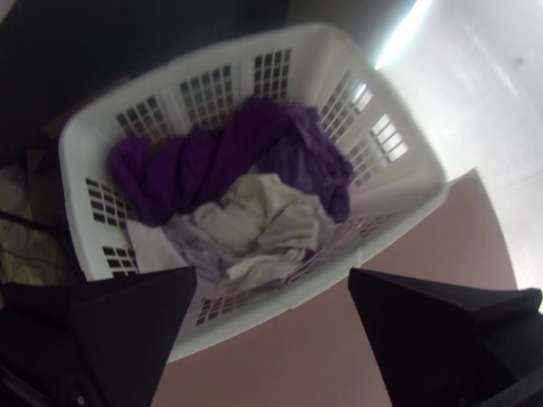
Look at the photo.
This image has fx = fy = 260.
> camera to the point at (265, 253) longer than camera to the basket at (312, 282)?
Yes.
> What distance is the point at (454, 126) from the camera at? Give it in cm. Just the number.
50.0
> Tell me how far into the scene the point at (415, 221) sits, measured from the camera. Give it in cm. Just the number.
34.8
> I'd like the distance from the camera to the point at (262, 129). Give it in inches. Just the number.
21.5
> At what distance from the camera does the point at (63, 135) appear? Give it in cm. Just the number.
30.8
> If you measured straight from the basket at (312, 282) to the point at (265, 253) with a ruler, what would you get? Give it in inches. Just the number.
4.9
